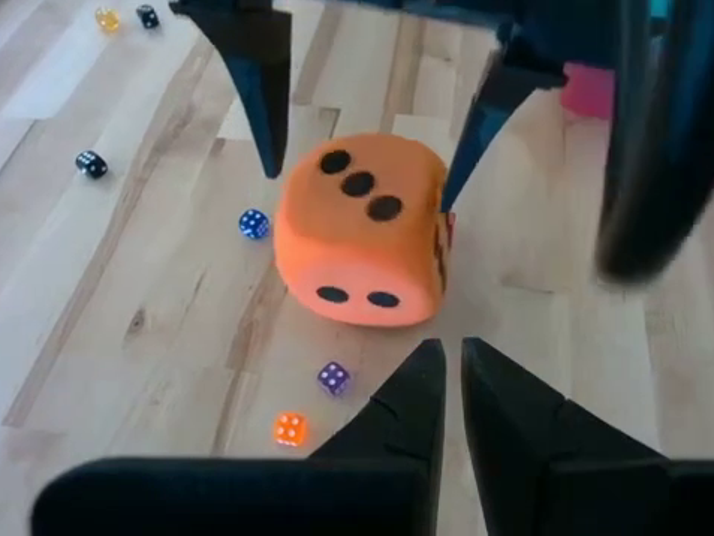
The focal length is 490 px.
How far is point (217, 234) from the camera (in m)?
0.323
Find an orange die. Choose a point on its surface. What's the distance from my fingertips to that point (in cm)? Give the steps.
Where the fingertips would meet: at (454, 355), depth ≈ 11.0 cm
Orange die: at (361, 235), depth ≈ 21.9 cm
Forward = object depth − fingertip depth = 21.9 − 11.0 = 10.9 cm
Right of the fingertips ≈ -3.2 cm
Down from the fingertips ≈ -3.5 cm
Distance = √(forward² + right² + down²) = √(10.9² + (-3.2)² + (-3.5)²) = 11.9 cm
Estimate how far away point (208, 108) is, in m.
0.382
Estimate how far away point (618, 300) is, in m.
0.303
